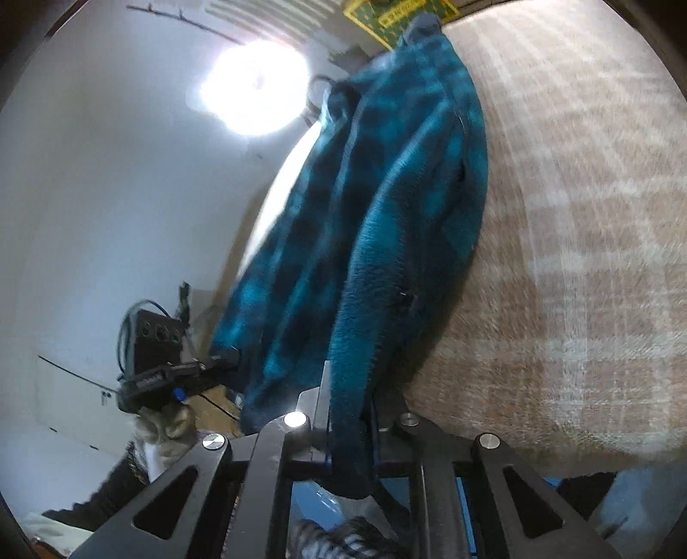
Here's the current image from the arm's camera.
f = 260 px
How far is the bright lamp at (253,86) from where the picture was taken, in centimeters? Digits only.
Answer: 60.5
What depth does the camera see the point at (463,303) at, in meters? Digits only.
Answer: 0.117
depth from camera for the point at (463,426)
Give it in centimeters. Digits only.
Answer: 9.7
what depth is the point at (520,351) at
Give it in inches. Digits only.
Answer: 3.5
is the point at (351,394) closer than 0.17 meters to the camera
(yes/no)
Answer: yes
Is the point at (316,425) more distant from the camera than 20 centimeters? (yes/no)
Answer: no
